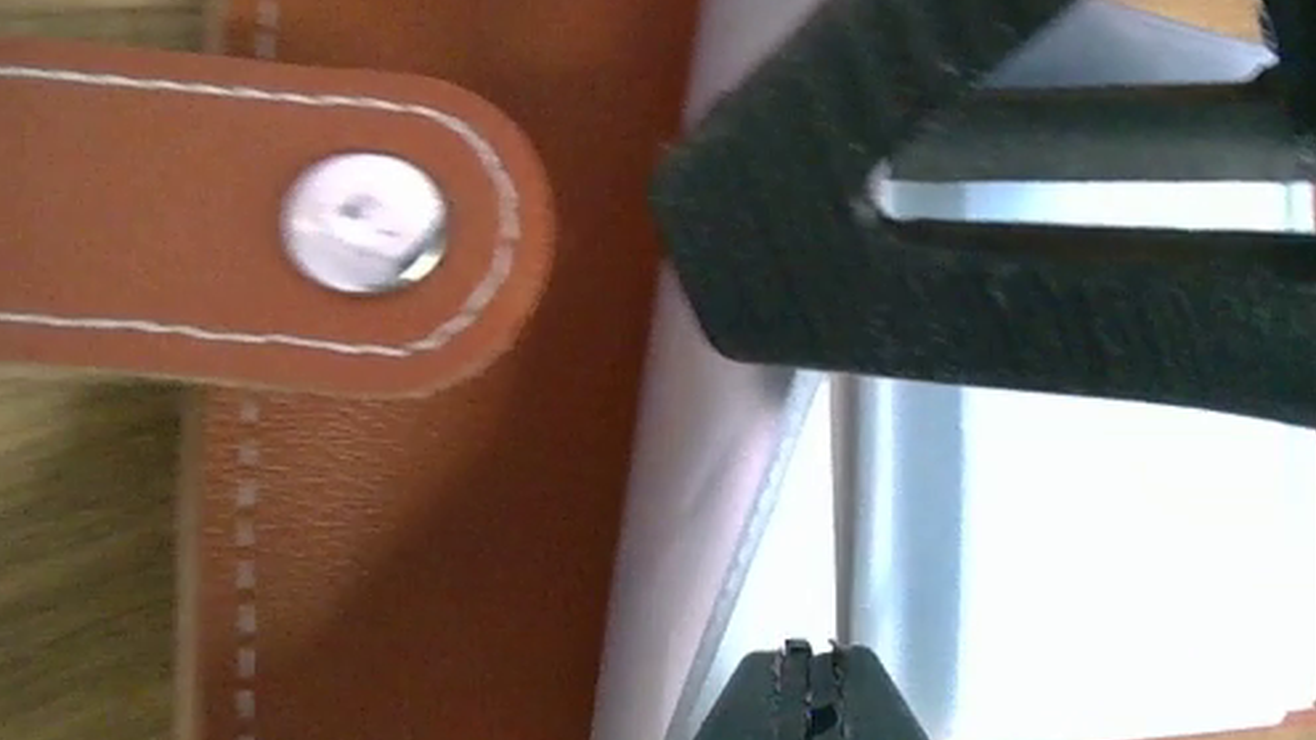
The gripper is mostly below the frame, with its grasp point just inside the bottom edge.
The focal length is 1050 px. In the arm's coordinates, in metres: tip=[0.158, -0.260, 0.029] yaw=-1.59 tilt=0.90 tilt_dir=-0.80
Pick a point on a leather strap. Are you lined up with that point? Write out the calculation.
Leather strap: at (126, 176)
Spot straight below the gripper: (675, 688)
Gap right in the image ~ -0.057 m
Gap up in the image ~ 0.041 m
Image right, in the arm's axes = (cos(yaw), sin(yaw)) = (cos(-1.59), sin(-1.59)) = (-0.019, -1.000)
Image up, in the arm's axes = (-sin(yaw), cos(yaw)) = (1.000, -0.019)
Move = gap right * image right + gap up * image up = -0.057 * (-0.019, -1.000) + 0.041 * (1.000, -0.019) = (0.042, 0.056) m
Target = tip + move = (0.158, -0.260) + (0.042, 0.056) = (0.200, -0.204) m
Distance to move = sqrt(0.042**2 + 0.056**2) = 0.070 m
Lined up (within 0.02 m)? 0.070 >= 0.02, so no
